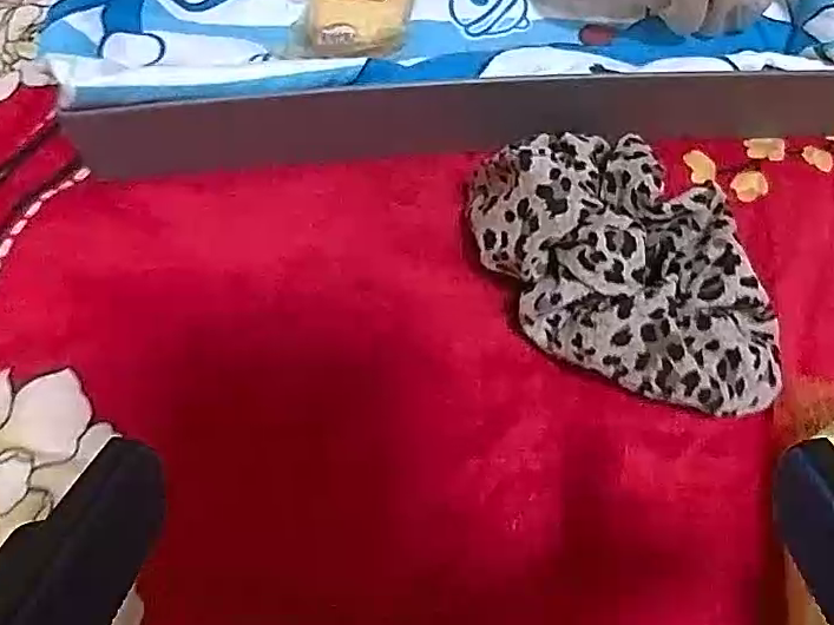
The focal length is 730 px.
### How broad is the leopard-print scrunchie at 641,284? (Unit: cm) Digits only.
6.9

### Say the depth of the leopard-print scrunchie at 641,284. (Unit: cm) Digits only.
19.8

